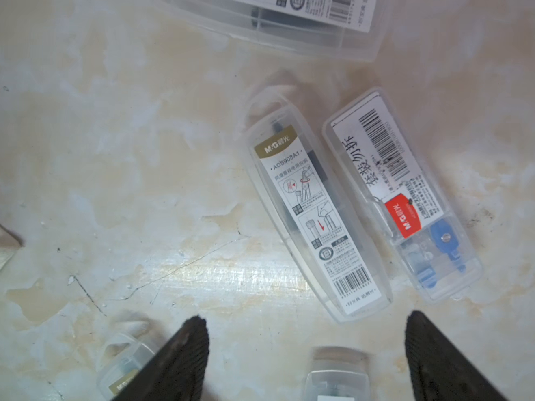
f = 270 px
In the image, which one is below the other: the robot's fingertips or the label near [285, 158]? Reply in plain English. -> The robot's fingertips appear below the label near [285, 158] in the image.
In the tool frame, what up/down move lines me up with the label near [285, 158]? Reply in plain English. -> The gripper should go 0.03m up.
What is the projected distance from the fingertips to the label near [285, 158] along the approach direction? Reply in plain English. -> It's 0.08m.
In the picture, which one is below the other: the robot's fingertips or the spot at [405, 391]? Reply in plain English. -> In the picture, the spot at [405, 391] is below the robot's fingertips.
